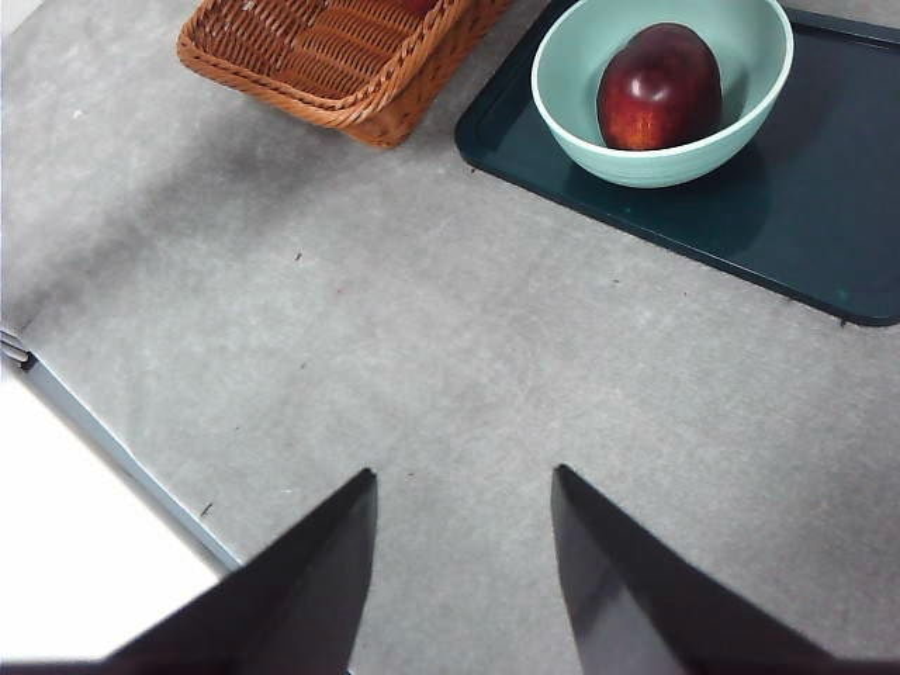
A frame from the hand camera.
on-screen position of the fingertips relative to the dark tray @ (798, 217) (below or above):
below
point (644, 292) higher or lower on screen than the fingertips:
higher
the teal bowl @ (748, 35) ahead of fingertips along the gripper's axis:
24.3 cm
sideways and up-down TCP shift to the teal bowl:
right by 14.2 cm, up by 9.6 cm
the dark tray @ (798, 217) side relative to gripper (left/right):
right
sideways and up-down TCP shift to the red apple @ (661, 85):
right by 9.3 cm, up by 7.4 cm
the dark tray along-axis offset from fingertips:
20.6 cm
